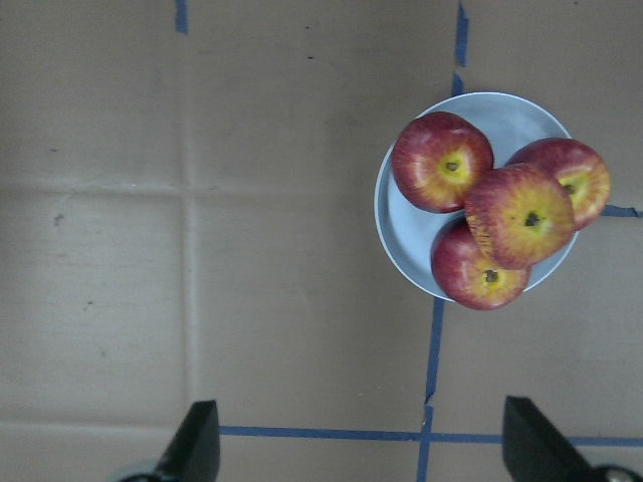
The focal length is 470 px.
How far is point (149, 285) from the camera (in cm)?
43.4
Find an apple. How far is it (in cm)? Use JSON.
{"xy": [440, 156], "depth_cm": 34.3}
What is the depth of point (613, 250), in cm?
43.2
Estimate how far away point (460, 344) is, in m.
0.450
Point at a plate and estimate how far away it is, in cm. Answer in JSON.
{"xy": [509, 119], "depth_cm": 40.1}
